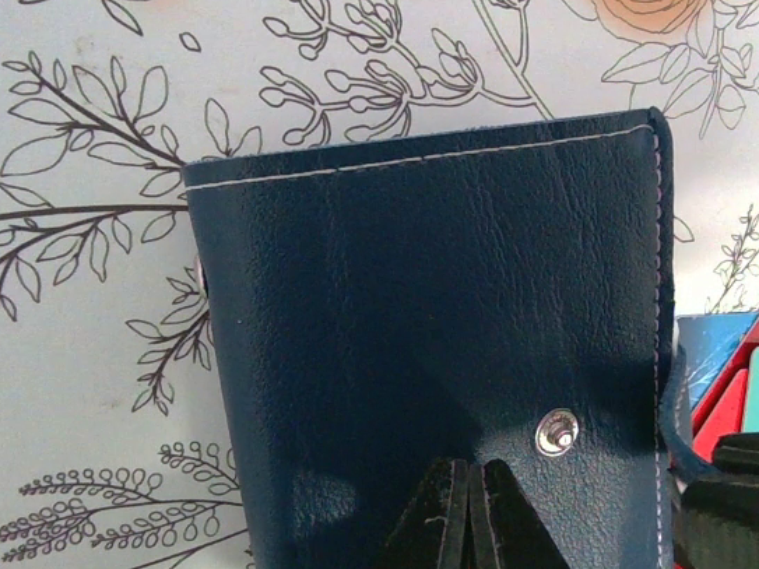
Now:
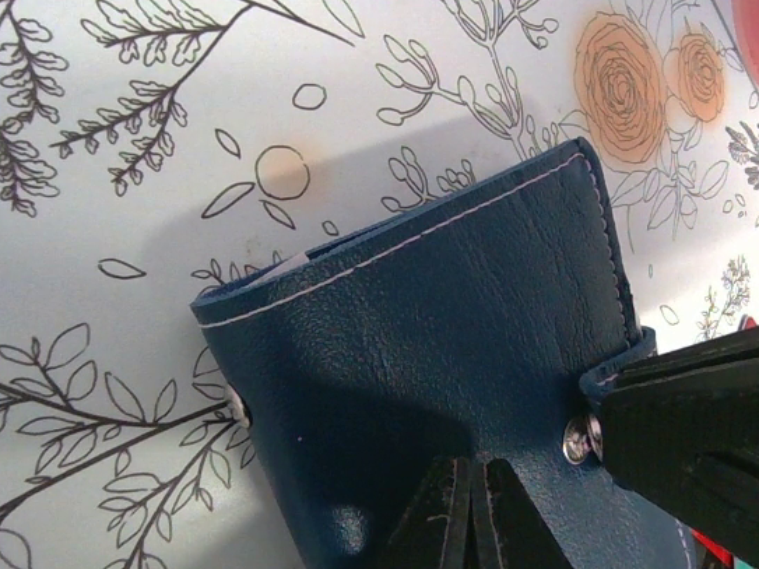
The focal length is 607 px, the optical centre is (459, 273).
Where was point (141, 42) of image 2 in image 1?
out of view
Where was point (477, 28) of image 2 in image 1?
out of view
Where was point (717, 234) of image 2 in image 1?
out of view
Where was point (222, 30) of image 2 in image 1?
out of view
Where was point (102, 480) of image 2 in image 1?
out of view
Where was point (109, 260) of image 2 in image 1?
out of view
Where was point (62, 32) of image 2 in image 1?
out of view
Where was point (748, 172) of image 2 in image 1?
out of view
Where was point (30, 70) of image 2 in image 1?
out of view
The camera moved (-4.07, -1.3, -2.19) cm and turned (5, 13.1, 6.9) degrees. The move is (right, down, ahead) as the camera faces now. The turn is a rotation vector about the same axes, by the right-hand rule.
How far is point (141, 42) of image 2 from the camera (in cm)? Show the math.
Match in image 1: out of view, so can't triangulate
Depth by eye ≈ 8.3 cm
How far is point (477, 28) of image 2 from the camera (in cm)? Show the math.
Match in image 1: out of view, so can't triangulate
Depth by eye ≈ 12.3 cm
